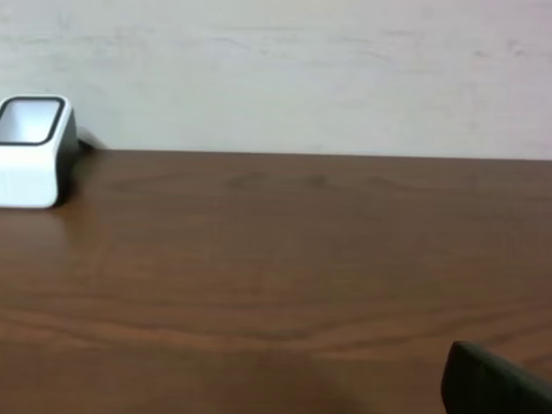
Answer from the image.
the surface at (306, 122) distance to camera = 59.7 cm
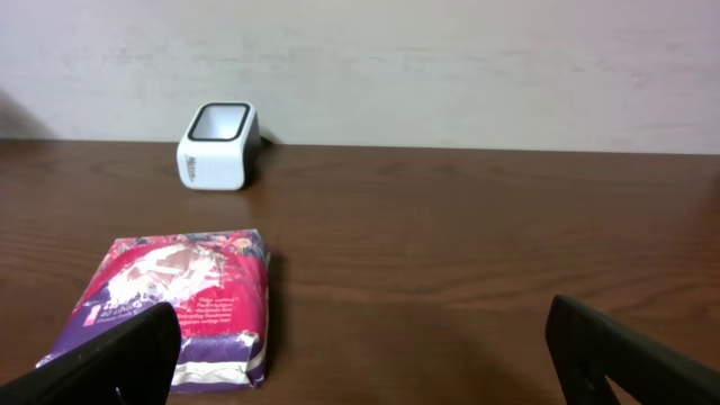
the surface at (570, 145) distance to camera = 58.2 cm
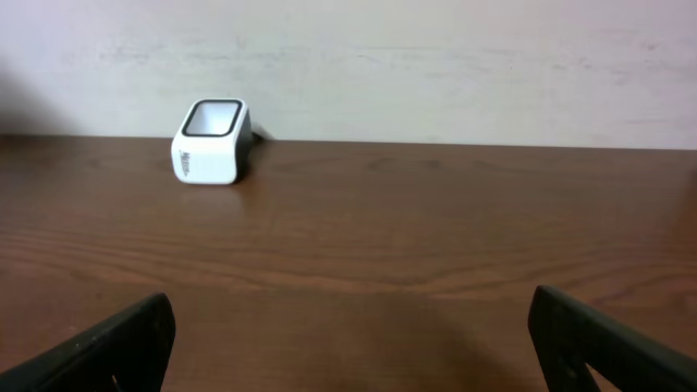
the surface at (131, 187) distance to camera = 48.5 cm
